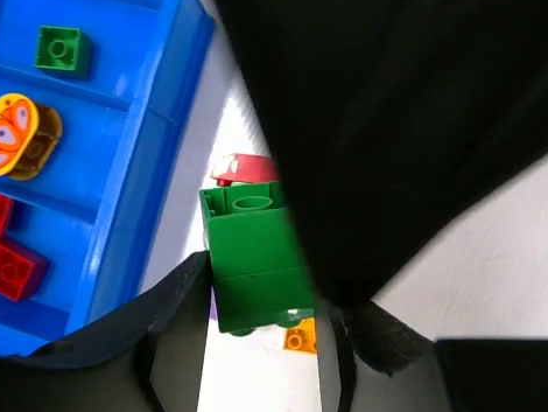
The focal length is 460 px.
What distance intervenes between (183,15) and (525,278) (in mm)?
294

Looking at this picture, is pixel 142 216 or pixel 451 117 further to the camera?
pixel 142 216

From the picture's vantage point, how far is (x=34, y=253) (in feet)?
1.153

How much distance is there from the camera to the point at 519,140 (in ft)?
0.221

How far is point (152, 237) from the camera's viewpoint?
1.130 ft

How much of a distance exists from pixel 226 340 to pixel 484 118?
0.306 m

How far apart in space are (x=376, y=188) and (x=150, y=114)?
0.240 metres

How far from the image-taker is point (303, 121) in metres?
0.066

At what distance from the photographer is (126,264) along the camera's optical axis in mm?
326

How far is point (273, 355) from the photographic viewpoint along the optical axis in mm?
339

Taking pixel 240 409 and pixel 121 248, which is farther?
pixel 240 409

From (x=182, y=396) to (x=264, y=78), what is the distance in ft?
0.263

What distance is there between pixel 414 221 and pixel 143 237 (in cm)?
28.7

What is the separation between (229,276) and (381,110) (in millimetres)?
84

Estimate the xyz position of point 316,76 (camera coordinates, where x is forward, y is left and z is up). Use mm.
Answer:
(63, -6, 18)

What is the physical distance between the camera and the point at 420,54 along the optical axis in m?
0.061

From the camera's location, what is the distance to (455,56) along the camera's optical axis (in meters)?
0.062

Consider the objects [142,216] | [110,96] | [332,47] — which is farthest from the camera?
[142,216]

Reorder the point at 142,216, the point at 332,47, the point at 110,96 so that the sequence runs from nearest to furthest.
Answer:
the point at 332,47
the point at 110,96
the point at 142,216

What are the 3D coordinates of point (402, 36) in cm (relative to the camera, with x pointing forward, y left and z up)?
(6.0, -1.7, 2.2)

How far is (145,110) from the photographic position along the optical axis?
267 mm

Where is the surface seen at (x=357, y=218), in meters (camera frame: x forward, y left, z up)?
(0.078, -0.014, -0.002)

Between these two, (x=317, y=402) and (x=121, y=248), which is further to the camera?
(x=317, y=402)
